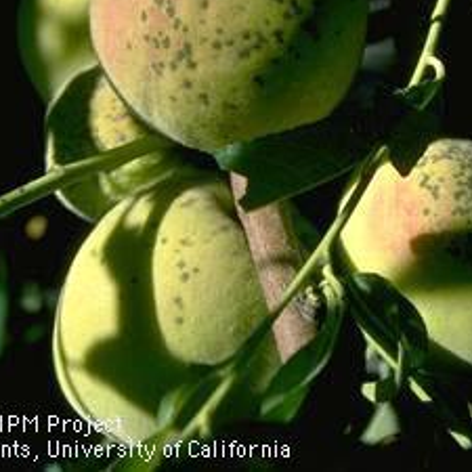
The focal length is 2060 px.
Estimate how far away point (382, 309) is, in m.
0.451
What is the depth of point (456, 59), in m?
0.508
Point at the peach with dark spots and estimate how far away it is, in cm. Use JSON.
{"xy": [233, 5], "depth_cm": 46.2}
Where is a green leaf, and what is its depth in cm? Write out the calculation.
Pixel: (315, 147)
Edge pixels: (227, 170), (422, 97)
Size in pixels = sqrt((422 - 227)^2 + (170 - 97)^2) = 208 px
Real size: about 4.5 cm
Distance from the camera = focal length * real size / size in pixels = 2060 * 4.5 / 208 = 44.6 cm
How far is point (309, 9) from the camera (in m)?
0.464
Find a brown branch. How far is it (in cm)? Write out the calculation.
Pixel: (275, 265)
Edge pixels: (244, 177), (298, 347)
Size in pixels = sqrt((298 - 244)^2 + (347 - 177)^2) = 178 px
Real size: about 4.3 cm
Distance from the camera = focal length * real size / size in pixels = 2060 * 4.3 / 178 = 49.8 cm
